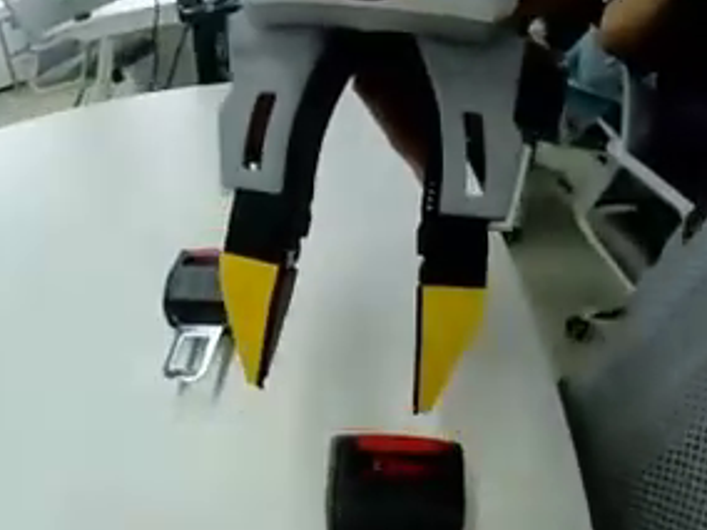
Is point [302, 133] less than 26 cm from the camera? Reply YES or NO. YES.
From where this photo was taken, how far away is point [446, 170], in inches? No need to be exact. 7 in.
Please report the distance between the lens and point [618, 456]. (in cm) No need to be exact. 22 cm.
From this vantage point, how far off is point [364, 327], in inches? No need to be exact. 11 in.
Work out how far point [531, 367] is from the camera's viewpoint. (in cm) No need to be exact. 25 cm.
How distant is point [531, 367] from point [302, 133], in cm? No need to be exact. 16 cm.
